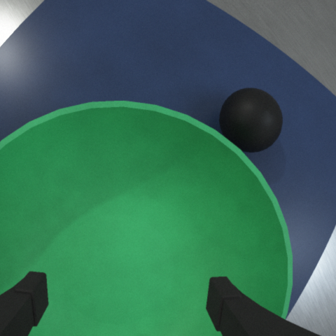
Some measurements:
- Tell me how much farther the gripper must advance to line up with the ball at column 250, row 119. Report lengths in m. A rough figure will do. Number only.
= 0.06
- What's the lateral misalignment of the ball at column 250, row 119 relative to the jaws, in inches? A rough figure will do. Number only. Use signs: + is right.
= 3
